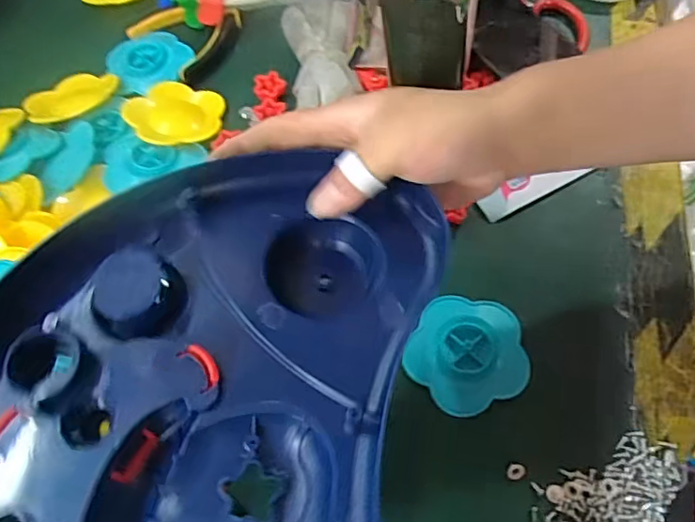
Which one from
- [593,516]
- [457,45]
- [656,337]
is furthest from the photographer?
[656,337]

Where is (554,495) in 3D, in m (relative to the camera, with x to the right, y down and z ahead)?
(0.122, 0.138, 0.339)

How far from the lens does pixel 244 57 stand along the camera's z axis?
1.660ft

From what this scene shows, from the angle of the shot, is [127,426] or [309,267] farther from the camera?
[309,267]

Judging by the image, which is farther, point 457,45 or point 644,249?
point 644,249

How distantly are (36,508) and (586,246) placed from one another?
36.2 cm

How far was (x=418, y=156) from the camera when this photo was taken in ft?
0.835

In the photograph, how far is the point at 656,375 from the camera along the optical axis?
0.367m

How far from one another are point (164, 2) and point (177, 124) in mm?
168

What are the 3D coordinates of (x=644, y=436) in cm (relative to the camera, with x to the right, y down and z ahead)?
(18.1, 10.7, 35.0)

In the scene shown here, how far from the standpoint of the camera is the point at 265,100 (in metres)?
0.482

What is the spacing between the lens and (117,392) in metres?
0.245

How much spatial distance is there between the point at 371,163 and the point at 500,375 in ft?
0.590

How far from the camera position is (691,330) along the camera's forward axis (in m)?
0.378

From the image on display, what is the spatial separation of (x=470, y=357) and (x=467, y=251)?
0.258ft

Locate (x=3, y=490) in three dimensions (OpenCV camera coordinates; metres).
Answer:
(-0.137, 0.091, 0.229)

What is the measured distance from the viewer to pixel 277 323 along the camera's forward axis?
10.29 inches

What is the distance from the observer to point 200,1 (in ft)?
1.712

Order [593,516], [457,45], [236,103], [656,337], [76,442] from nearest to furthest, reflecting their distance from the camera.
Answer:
1. [76,442]
2. [457,45]
3. [593,516]
4. [656,337]
5. [236,103]

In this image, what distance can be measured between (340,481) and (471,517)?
0.143m

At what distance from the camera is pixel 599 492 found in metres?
0.336

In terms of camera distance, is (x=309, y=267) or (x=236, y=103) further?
(x=236, y=103)

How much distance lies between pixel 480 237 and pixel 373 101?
0.178 meters
